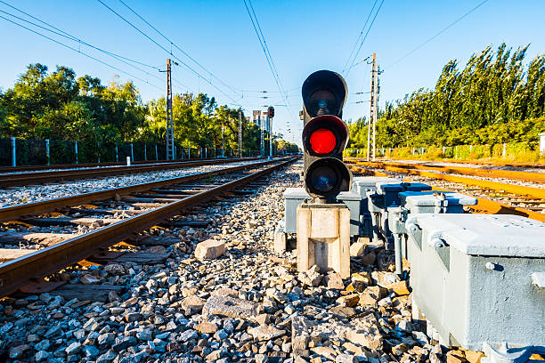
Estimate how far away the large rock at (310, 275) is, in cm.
288.9
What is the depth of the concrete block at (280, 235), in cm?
389.5
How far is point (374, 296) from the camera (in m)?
2.645
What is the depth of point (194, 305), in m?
2.447
